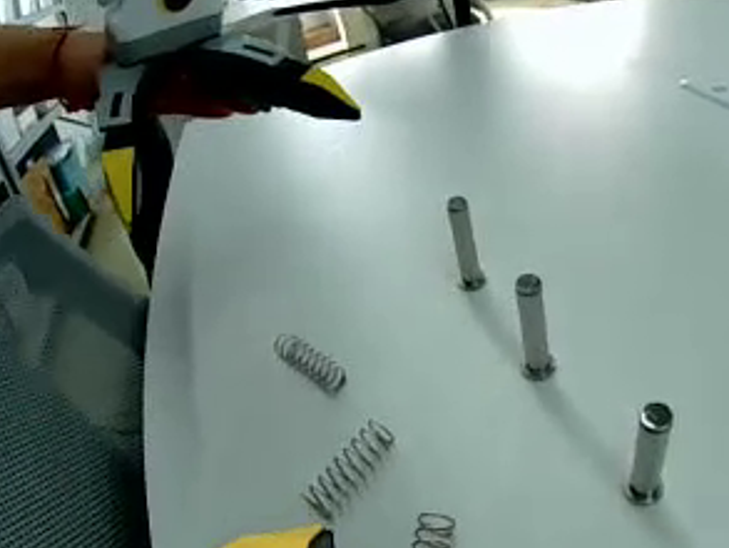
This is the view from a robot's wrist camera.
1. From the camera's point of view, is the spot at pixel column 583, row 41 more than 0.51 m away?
Yes
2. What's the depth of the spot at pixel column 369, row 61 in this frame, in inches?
30.8 in
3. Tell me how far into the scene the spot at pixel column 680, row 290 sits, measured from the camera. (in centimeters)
26.2 cm
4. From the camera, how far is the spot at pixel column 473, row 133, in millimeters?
480 mm
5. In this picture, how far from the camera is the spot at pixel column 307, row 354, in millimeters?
307 mm
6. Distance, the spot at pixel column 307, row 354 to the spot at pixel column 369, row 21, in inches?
105.0 in
